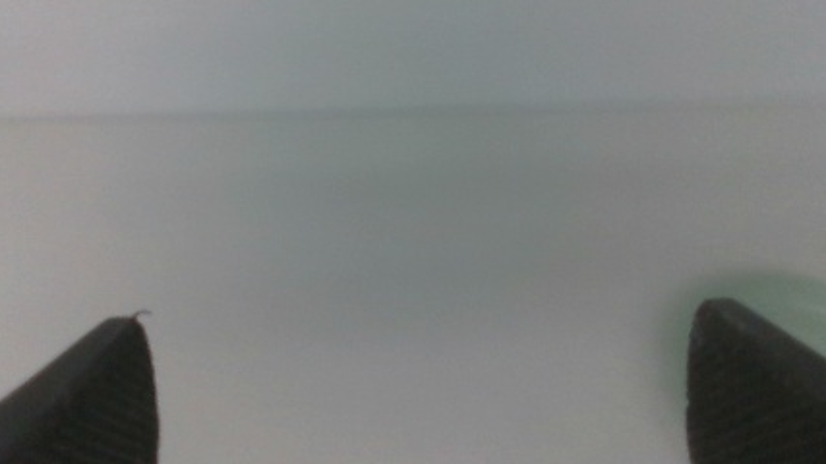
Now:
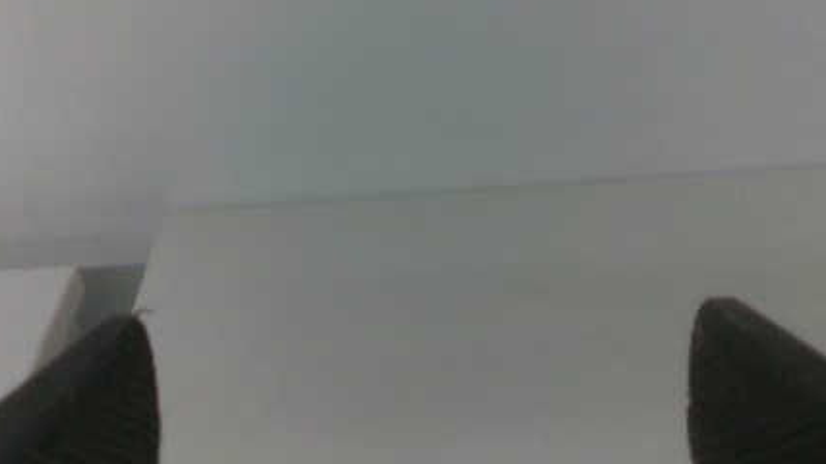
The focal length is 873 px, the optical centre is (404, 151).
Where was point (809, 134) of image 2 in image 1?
[641, 71]
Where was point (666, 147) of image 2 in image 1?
[508, 78]
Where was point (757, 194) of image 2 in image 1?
[589, 127]
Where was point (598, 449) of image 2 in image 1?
[422, 371]
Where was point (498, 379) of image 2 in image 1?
[330, 304]
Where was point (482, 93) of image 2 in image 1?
[330, 15]
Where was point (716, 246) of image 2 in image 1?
[548, 177]
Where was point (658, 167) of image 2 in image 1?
[500, 97]
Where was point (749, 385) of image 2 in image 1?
on the gripper
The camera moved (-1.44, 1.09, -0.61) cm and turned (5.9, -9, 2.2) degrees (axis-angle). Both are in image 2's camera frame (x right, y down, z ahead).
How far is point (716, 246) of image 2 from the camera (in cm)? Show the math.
In image 1: (548, 177)
Lens distortion: small
With the camera's turn undone = (548, 177) rotated by (-5.9, 9, -2.2) degrees = (699, 262)
Parallax in x = 699 - 716 = -17 px
Pixels from centre = 699 - 404 = 295 px
Depth = (focal length * move right - pixels from centre * move ahead) / parallax = (873 * (-1.44) - 295 * (-0.61)) / (-17) = (-1257.12 - (-179.95)) / (-17) = -1077.17 / (-17) = 63.4 cm
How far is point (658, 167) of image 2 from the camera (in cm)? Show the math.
In image 1: (500, 97)
Lens distortion: small
With the camera's turn undone = (500, 97) rotated by (-5.9, 9, -2.2) degrees = (642, 180)
Parallax in x = 642 - 658 = -16 px
Pixels from centre = 642 - 404 = 238 px
Depth = (focal length * move right - pixels from centre * move ahead) / parallax = (873 * (-1.44) - 238 * (-0.61)) / (-16) = (-1257.12 - (-145.18)) / (-16) = -1111.94 / (-16) = 69.5 cm
